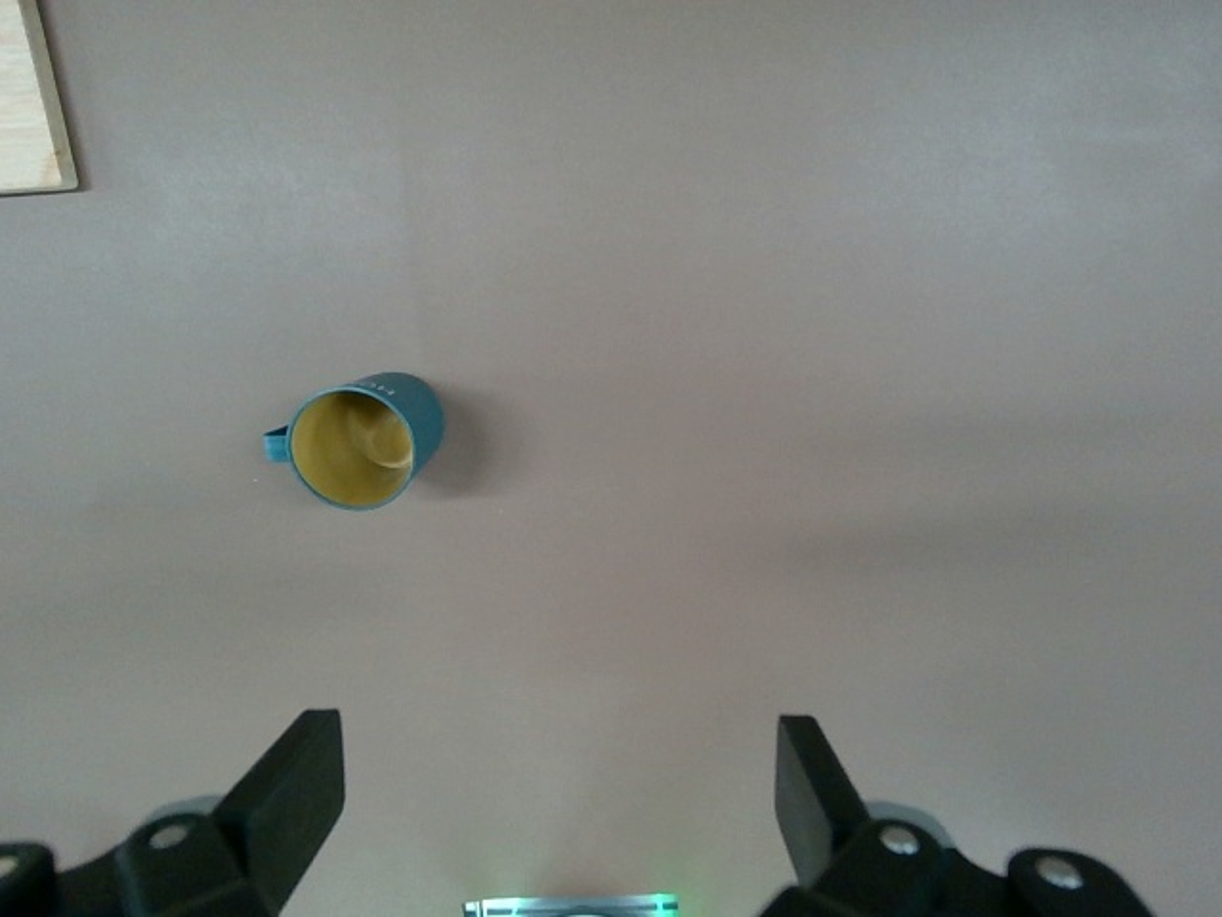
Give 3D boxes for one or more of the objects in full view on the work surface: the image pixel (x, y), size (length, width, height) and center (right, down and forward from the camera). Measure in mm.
1. blue mug: [358, 446], [90, 87, 93], [-168, -19, 518] mm

